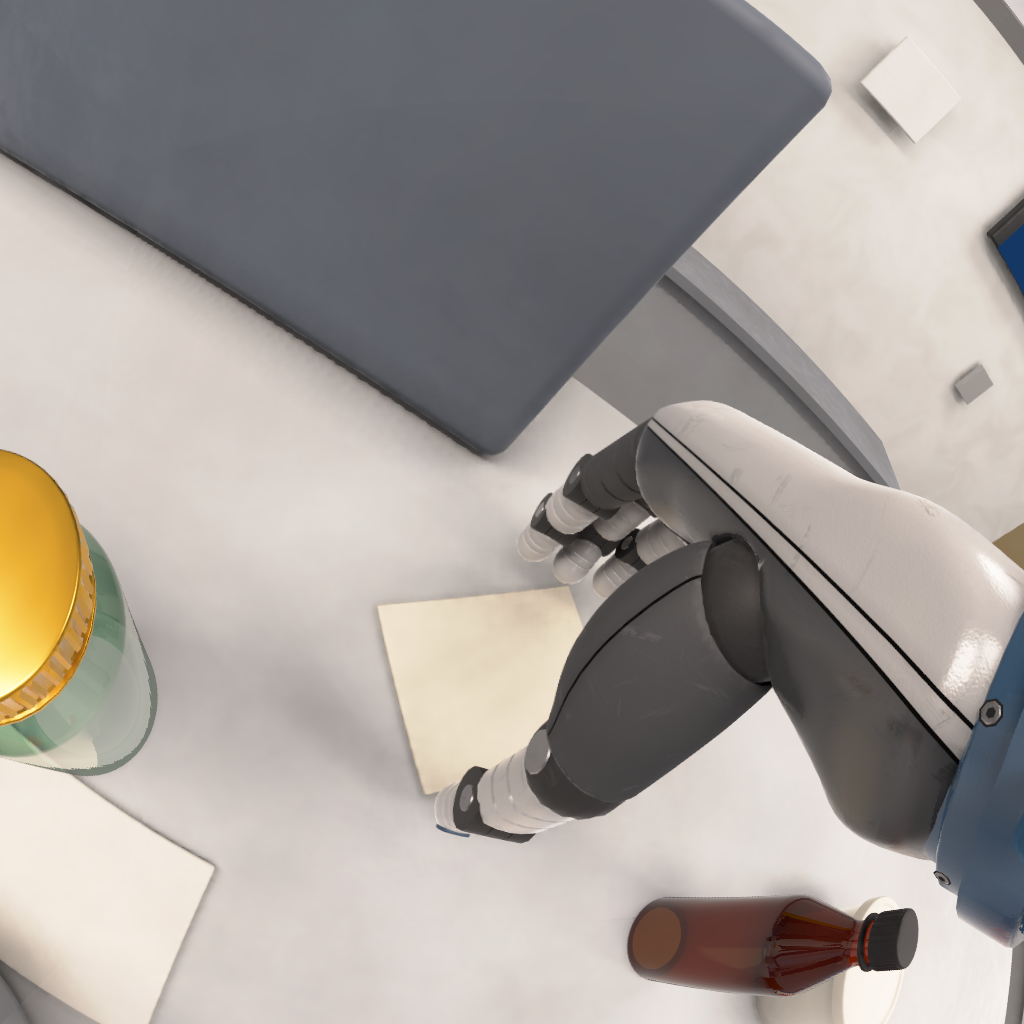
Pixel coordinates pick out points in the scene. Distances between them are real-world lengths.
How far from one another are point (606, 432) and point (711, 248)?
2.555 metres

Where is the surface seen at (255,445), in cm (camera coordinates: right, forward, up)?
(-13.9, 26.0, 3.6)

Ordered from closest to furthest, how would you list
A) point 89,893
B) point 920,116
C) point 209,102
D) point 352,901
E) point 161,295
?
point 89,893 → point 352,901 → point 209,102 → point 161,295 → point 920,116

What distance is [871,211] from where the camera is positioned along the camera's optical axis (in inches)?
75.72

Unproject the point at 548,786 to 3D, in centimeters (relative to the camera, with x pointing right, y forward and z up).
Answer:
(0.9, 12.2, -7.0)

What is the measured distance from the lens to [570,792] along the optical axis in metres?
0.119

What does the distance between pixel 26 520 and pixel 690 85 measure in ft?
0.852

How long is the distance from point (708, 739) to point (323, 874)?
174 millimetres

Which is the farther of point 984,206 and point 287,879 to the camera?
point 984,206

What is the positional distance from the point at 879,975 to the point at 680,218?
48.0 cm

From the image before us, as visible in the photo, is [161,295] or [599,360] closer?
[161,295]

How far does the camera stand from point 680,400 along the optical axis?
1911 millimetres

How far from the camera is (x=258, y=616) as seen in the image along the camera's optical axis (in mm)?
219

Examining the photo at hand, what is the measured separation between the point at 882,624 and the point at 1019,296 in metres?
3.551

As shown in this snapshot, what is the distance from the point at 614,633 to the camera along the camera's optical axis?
0.352 ft

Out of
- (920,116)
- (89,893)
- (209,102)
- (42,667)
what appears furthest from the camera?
(920,116)

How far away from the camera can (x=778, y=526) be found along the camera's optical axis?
9.1 centimetres

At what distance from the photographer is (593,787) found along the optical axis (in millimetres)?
115

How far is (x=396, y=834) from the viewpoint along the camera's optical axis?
0.653 feet

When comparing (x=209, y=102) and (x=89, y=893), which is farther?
(x=209, y=102)

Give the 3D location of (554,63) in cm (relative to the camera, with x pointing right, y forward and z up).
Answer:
(1.8, 16.3, 18.8)

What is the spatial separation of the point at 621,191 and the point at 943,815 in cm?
23.9

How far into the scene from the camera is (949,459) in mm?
2670
